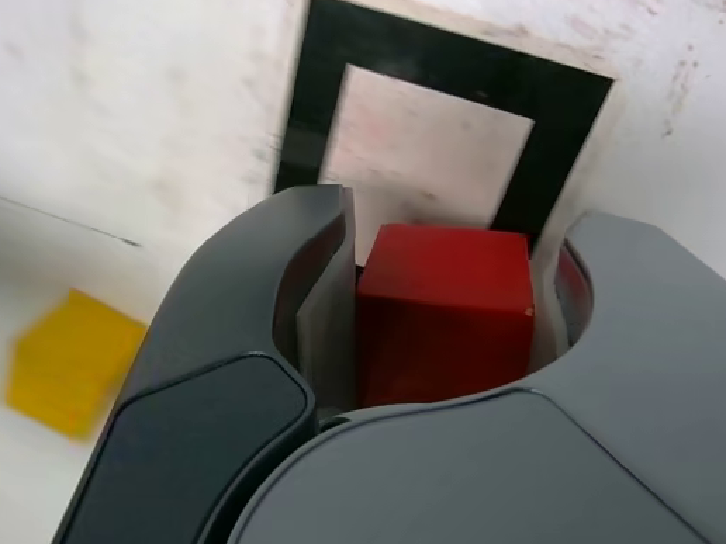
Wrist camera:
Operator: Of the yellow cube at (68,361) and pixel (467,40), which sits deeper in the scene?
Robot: yellow cube at (68,361)
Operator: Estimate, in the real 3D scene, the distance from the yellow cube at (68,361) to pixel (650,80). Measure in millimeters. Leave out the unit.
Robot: 232
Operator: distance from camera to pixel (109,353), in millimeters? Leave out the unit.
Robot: 227
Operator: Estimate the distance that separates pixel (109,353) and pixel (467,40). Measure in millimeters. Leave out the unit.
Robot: 185
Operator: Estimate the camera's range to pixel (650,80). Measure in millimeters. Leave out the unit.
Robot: 165
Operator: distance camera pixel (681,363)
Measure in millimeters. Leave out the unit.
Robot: 71
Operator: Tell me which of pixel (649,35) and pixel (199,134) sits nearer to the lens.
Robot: pixel (649,35)
